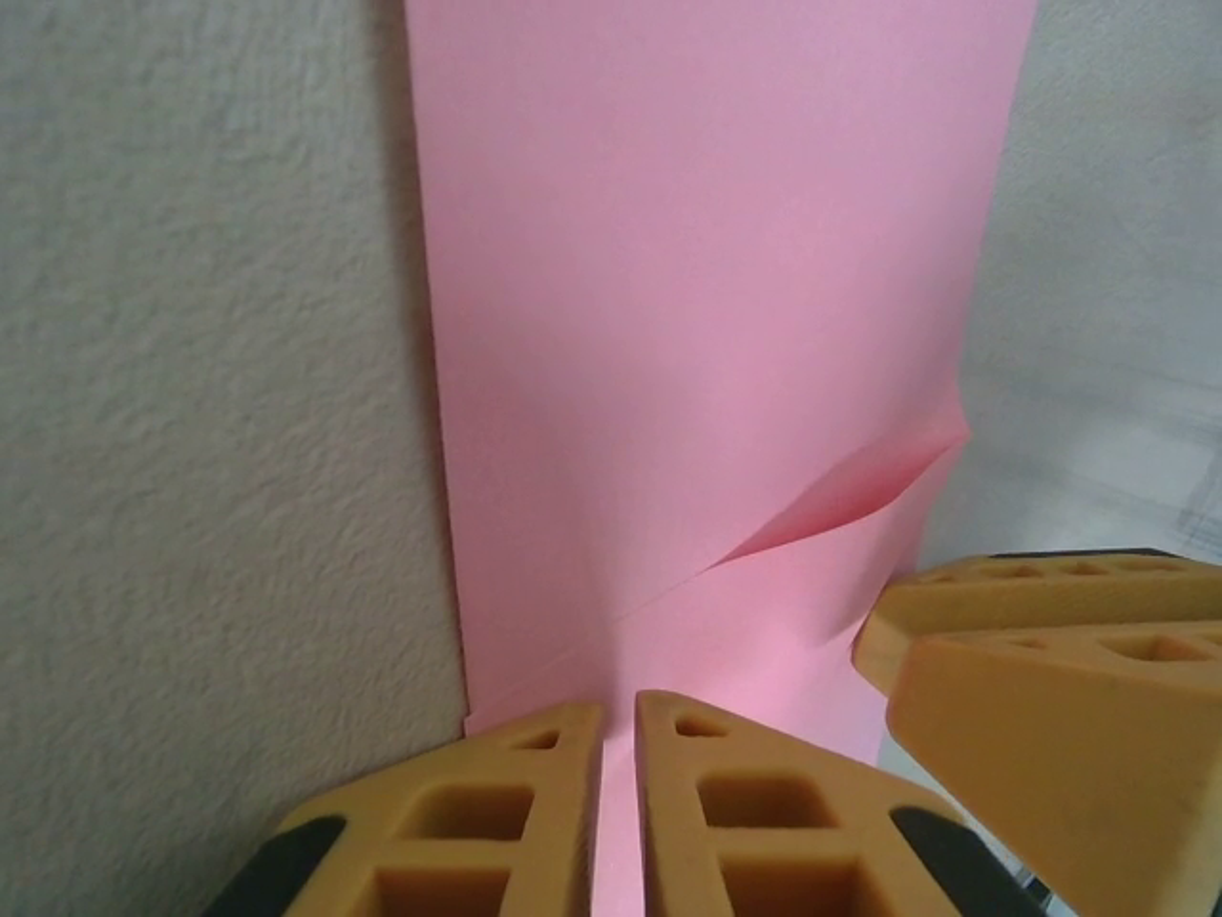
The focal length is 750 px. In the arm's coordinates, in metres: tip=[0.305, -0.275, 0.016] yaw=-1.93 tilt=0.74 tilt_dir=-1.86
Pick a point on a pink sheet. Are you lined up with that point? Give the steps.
Pink sheet: pixel (707, 211)
Going straight down, the gripper lands at: (607, 723)
Offset right in the image ≈ 0.011 m
Offset up in the image ≈ 0.061 m
Image right, in the arm's axes = (cos(yaw), sin(yaw)) = (cos(-1.93), sin(-1.93)) = (-0.352, -0.936)
Image up, in the arm's axes = (-sin(yaw), cos(yaw)) = (0.936, -0.352)
Move = offset right · image right + offset up · image up = 0.011 · (-0.352, -0.936) + 0.061 · (0.936, -0.352) = (0.053, -0.032) m
Target = tip + move = (0.305, -0.275) + (0.053, -0.032) = (0.358, -0.307) m
Distance to move = √(0.053² + (-0.032)²) = 0.062 m
Lined up (within 0.02 m)? 0.062 ≥ 0.02, so no
